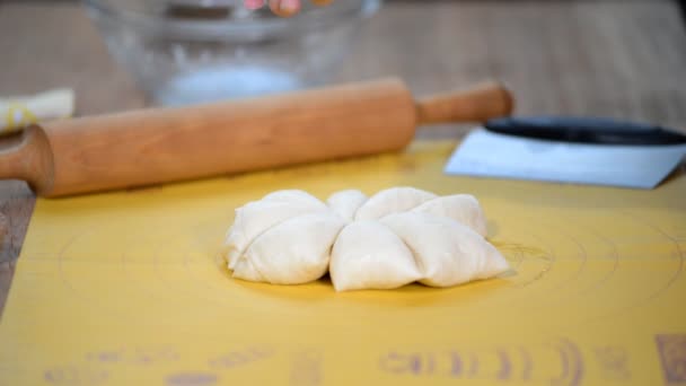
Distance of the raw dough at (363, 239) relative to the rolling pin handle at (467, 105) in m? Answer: 0.254
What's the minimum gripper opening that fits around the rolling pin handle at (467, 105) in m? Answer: 0.023
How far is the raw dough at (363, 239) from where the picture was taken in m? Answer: 0.748
